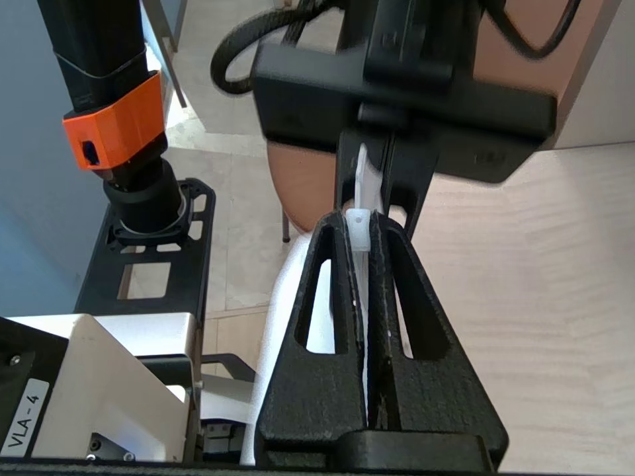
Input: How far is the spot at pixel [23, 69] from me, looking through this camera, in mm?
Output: ~858 mm
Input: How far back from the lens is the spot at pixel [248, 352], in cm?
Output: ~117.5 cm
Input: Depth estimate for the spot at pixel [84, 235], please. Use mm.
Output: ~1063 mm
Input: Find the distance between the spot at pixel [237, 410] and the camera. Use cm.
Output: ~81.5 cm
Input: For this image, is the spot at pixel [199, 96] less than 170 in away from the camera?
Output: yes
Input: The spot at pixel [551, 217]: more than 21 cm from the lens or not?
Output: yes
